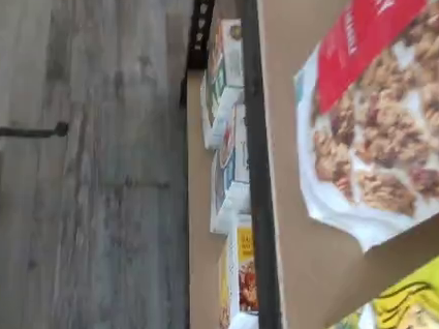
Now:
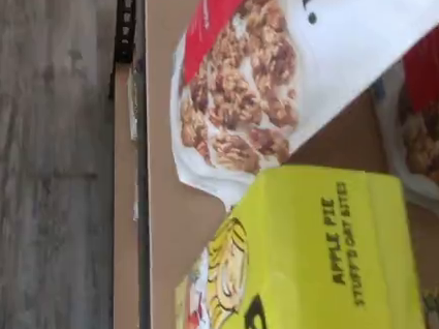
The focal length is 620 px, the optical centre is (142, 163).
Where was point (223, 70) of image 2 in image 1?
[379, 103]
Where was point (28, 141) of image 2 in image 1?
[99, 149]
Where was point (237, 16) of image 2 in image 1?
[399, 43]
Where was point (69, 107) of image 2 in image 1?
[140, 114]
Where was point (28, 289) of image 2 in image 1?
[102, 300]
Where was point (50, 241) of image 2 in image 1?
[123, 252]
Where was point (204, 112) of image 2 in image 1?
[348, 146]
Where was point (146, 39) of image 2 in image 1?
[262, 60]
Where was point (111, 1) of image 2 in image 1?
[181, 6]
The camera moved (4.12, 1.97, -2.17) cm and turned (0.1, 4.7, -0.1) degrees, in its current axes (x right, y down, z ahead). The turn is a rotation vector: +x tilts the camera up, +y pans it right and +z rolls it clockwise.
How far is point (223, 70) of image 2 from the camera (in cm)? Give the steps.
Same point in image 1: (379, 103)
Lens distortion: small
Without the rotation = (379, 103) rotated by (-0.1, -4.7, 0.1) degrees = (322, 106)
Disparity in x = 322 − 223 = 99 px
Pixels from centre = 322 − 142 = 180 px
Depth = (focal length × move right − pixels from centre × move ahead) ÷ disparity = (620 × 4.12 − 180 × (-2.17)) ÷ 99 = (2554.4 − (-390.6)) ÷ 99 = 2945 ÷ 99 = 29.7 cm
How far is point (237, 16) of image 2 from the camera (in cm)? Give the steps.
Same point in image 1: (399, 43)
Lens distortion: small
Without the rotation = (399, 43) rotated by (-0.1, -4.7, 0.1) degrees = (341, 48)
Disparity in x = 341 − 237 = 104 px
Pixels from centre = 341 − 142 = 199 px
Depth = (focal length × move right − pixels from centre × move ahead) ÷ disparity = (620 × 4.12 − 199 × (-2.17)) ÷ 104 = (2554.4 − (-431.83)) ÷ 104 = 2986.23 ÷ 104 = 28.7 cm
